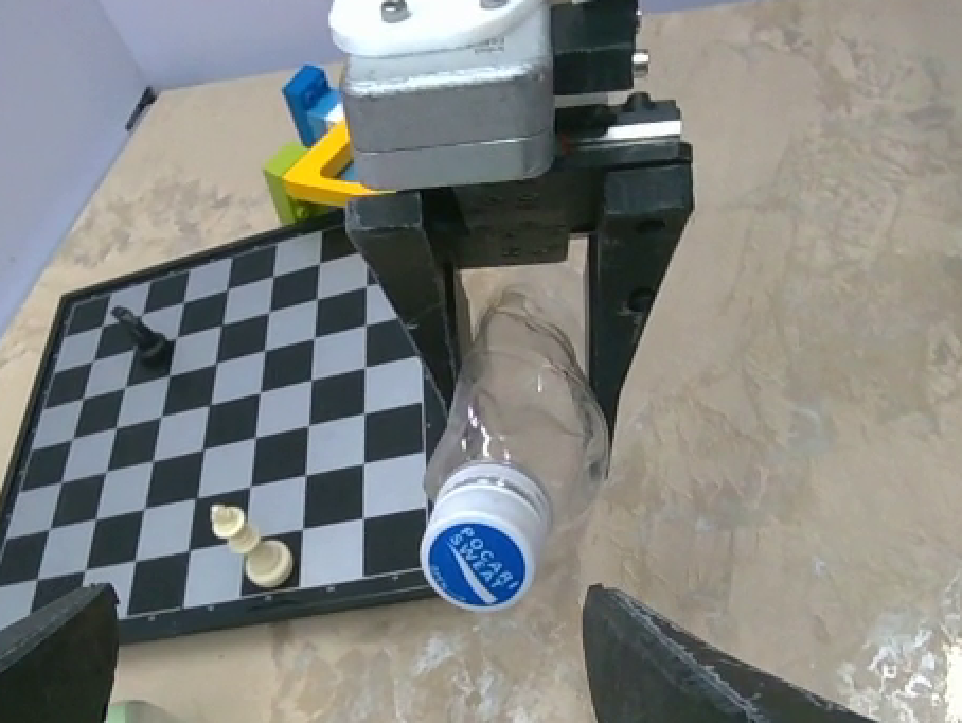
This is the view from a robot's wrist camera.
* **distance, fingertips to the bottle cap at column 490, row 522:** 6 centimetres
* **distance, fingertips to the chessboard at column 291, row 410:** 37 centimetres
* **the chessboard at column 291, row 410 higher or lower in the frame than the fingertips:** higher
